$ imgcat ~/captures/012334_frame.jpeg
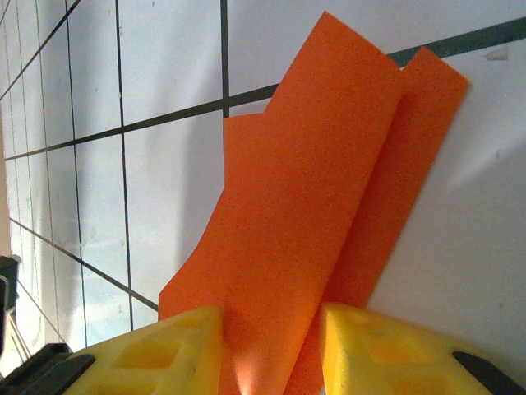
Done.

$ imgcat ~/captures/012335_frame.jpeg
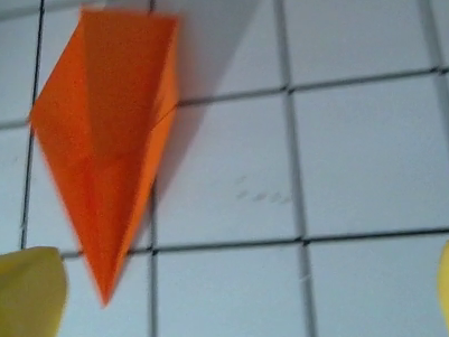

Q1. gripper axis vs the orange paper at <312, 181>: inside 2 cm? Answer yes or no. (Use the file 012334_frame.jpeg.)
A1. No

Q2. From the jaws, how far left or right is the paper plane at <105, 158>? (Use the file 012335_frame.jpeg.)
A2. Left: 9.0 cm

